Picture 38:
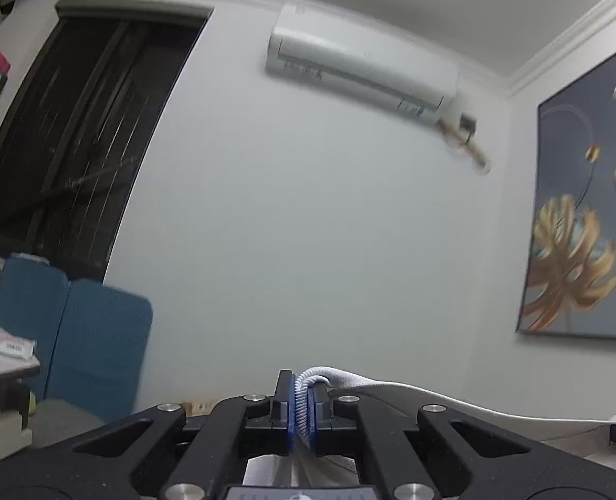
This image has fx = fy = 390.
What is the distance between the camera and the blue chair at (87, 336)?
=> Approximately 4.4 feet.
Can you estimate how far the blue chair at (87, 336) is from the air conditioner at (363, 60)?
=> Approximately 5.3 feet.
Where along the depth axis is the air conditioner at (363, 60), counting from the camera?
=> Approximately 5.1 feet.
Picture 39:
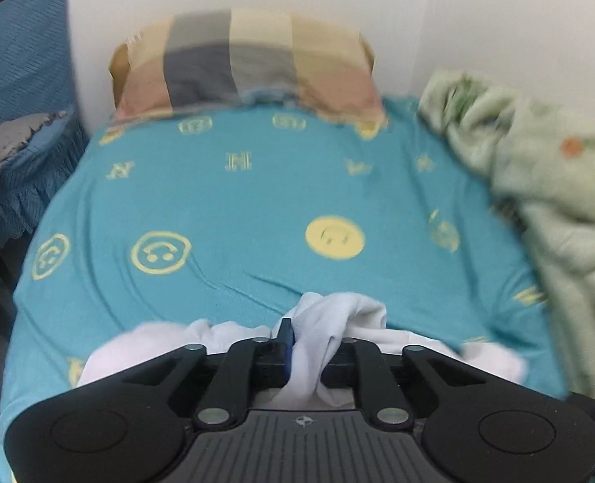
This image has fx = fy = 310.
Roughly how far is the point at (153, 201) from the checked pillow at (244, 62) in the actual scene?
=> Approximately 1.8 feet.
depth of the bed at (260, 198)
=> Approximately 1.6 feet.
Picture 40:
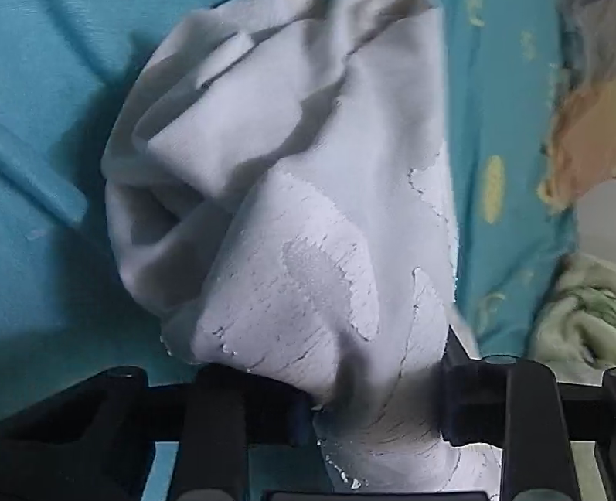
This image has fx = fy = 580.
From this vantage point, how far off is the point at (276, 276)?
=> Approximately 0.3 feet.
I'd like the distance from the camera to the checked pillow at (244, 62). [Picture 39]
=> Approximately 2.5 feet.
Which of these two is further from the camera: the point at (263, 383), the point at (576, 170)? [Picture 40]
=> The point at (576, 170).
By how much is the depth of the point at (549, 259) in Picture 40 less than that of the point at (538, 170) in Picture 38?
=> 1.4 feet.
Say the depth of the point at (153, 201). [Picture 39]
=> Approximately 1.4 feet.
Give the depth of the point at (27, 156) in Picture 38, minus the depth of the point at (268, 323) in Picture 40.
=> 4.8 feet.
